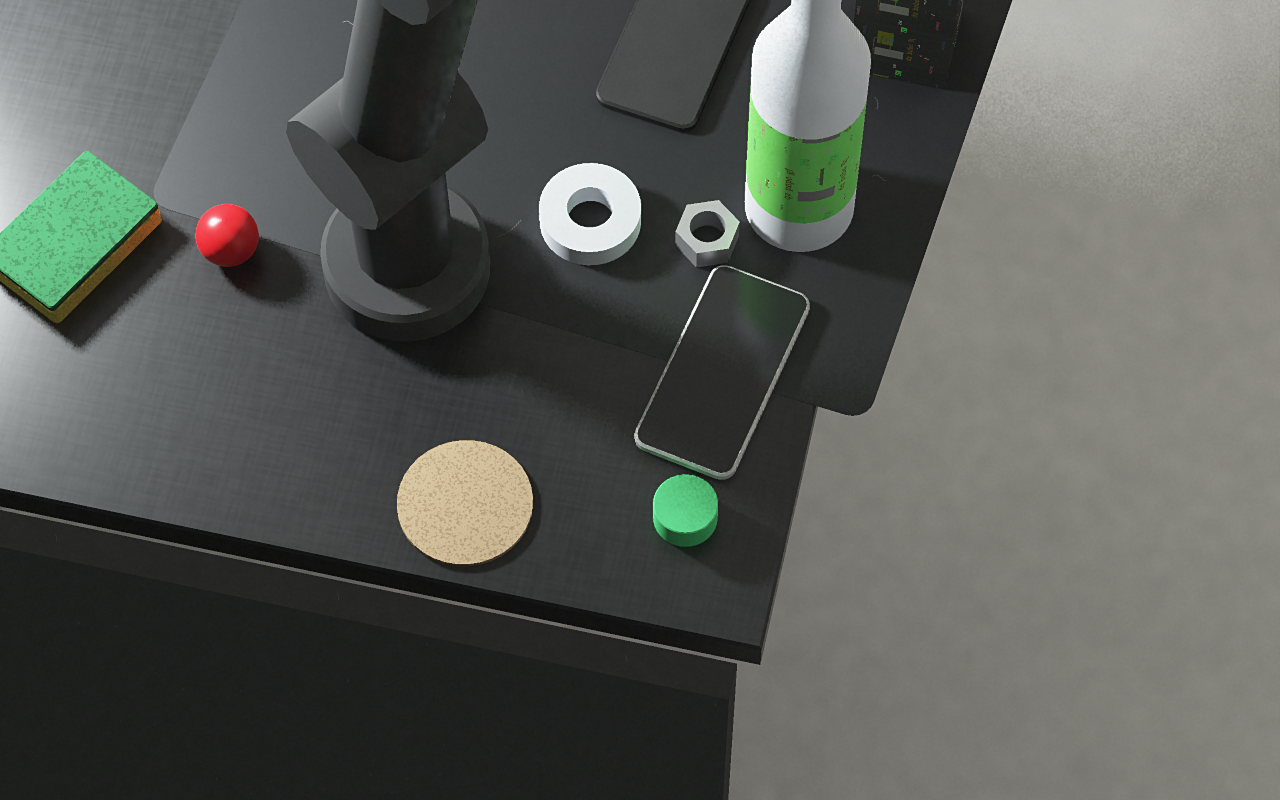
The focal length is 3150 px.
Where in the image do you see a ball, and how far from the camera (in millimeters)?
[227, 235], 2126 millimeters

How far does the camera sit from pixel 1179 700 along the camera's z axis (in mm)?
2814

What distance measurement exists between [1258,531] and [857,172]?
3.006 feet

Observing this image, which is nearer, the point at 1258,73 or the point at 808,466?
the point at 808,466

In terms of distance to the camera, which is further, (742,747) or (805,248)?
(742,747)

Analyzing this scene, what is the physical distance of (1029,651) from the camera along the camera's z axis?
283.5 centimetres

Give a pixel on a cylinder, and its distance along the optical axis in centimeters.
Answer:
(685, 510), 205.4 centimeters

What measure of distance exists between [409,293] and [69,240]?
0.783 feet

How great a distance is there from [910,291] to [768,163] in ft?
0.49

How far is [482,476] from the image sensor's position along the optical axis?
2.09 metres

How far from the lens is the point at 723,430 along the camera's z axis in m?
2.10

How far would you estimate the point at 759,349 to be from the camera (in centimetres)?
212.2

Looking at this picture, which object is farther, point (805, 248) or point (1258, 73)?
point (1258, 73)

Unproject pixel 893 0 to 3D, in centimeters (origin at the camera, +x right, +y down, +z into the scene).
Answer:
(17.2, -27.2, 213.8)

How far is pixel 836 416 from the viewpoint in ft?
9.64

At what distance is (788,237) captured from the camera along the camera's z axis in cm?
214.8

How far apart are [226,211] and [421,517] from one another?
0.831 ft

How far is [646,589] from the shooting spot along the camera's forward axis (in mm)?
2054

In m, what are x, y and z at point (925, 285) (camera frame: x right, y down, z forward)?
(0.272, -0.109, 3.001)
